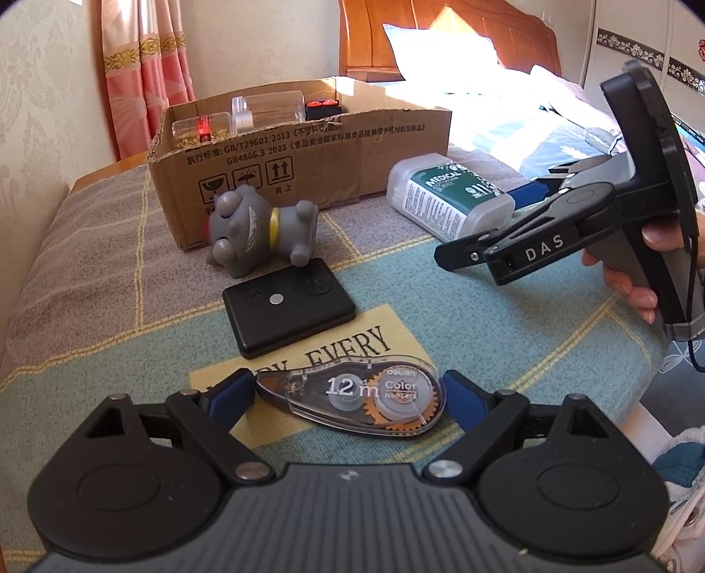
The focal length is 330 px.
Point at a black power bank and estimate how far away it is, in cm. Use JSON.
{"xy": [277, 309], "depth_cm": 18.1}
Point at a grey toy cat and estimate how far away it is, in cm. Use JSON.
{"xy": [248, 229], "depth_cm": 18.1}
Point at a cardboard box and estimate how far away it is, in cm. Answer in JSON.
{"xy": [336, 160], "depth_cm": 23.8}
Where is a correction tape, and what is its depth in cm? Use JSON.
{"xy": [390, 396], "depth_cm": 13.7}
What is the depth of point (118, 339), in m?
0.171
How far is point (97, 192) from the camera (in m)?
0.303
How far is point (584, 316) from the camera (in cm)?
18.9
